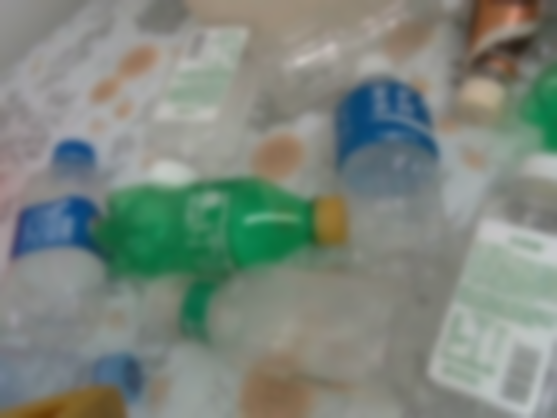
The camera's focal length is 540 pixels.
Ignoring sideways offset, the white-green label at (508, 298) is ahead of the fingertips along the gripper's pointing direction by 0.16 metres.
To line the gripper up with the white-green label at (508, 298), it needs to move 0.09 metres to the right.
